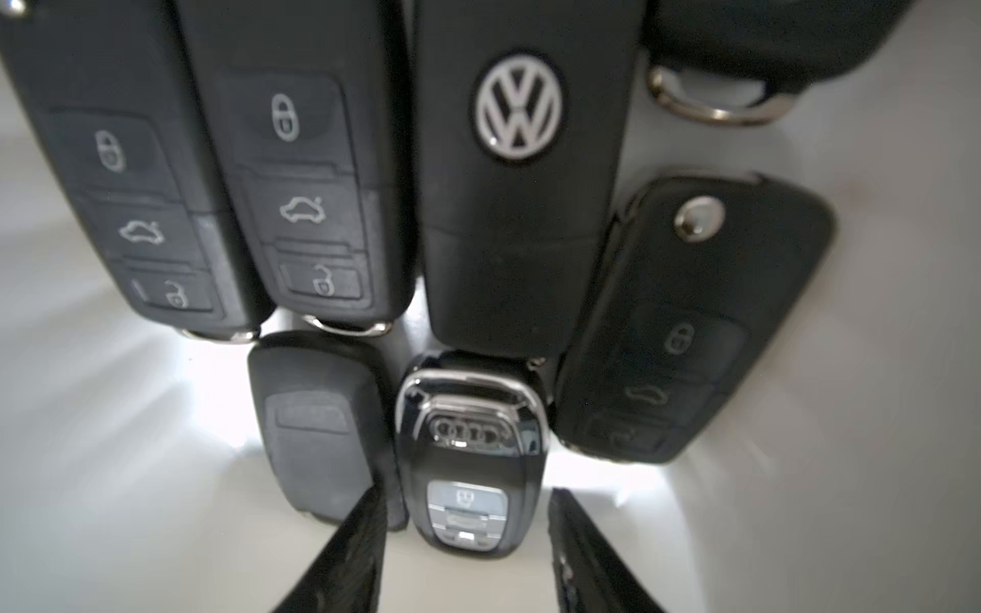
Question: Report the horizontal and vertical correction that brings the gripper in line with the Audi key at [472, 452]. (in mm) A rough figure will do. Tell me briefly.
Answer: It needs 1 mm left and 20 mm up.

